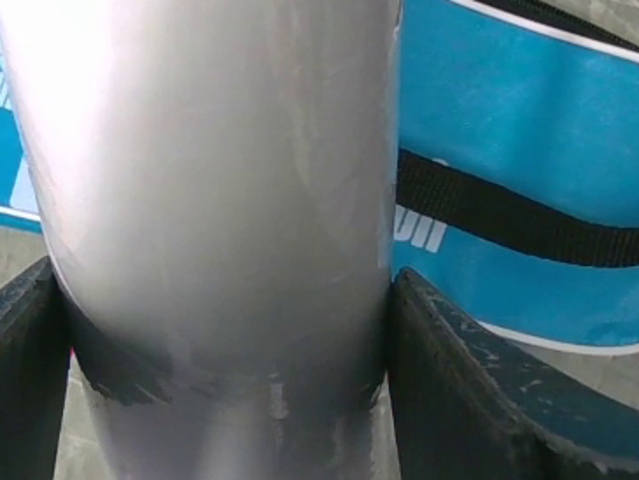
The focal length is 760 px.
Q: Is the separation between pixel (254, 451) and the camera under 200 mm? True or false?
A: true
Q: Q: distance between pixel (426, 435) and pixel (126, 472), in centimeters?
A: The distance is about 5.7 cm.
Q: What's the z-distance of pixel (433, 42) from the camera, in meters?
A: 0.276 m.
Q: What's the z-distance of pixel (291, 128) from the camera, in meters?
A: I'd estimate 0.099 m.
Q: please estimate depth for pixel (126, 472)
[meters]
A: I'd say 0.139 m.
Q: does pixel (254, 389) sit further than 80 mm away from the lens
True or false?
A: true
